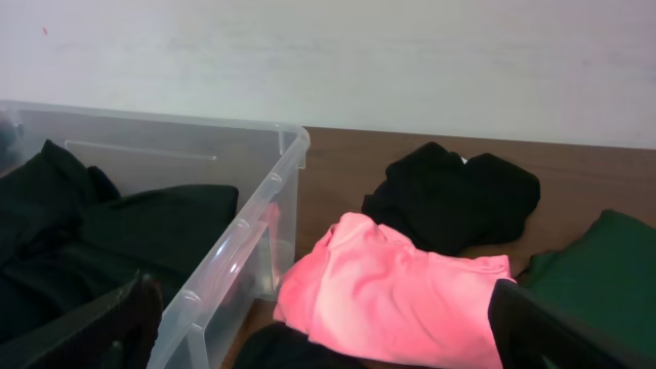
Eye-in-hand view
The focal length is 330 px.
tool tip to the pink garment near 399,292: 16 centimeters
